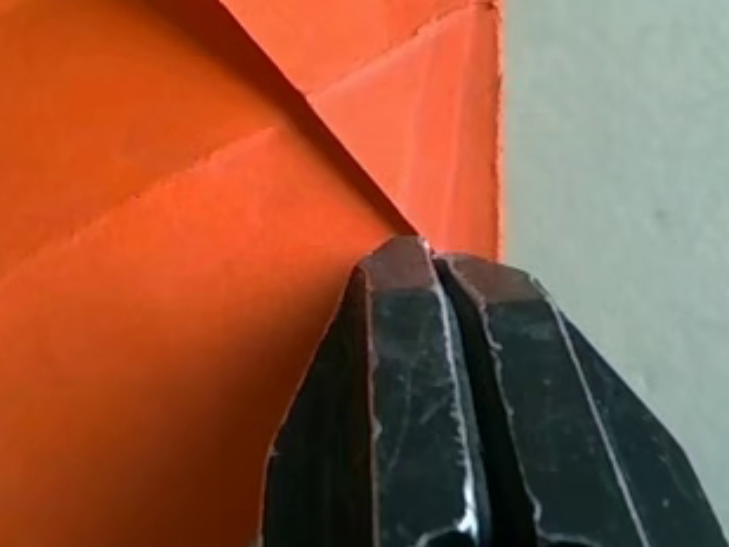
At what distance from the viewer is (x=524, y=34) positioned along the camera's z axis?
122mm

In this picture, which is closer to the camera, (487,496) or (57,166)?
(487,496)

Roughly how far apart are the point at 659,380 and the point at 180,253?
0.179 feet

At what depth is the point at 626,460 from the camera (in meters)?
0.067

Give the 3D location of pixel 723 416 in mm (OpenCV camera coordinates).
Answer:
(38, 15, 101)

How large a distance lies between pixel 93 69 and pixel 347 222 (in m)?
0.037

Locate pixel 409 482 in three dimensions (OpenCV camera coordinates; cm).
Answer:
(0.3, 1.4, 6.3)

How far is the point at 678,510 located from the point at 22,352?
0.217ft

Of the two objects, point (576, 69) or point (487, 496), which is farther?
point (576, 69)

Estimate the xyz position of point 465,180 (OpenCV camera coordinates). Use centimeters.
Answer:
(1.2, -1.1, 10.9)

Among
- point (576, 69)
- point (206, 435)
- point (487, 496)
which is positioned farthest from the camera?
point (576, 69)

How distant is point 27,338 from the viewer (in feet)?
0.322

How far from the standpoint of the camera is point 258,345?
0.099 metres

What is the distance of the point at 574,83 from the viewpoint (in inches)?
4.71

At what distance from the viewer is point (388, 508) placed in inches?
2.39

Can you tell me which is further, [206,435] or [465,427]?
[206,435]

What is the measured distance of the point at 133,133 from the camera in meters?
0.108

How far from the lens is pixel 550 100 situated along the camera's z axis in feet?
0.389

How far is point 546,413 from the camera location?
0.068 meters

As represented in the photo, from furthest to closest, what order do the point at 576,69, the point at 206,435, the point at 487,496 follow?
the point at 576,69
the point at 206,435
the point at 487,496

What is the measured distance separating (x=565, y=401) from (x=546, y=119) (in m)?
0.057
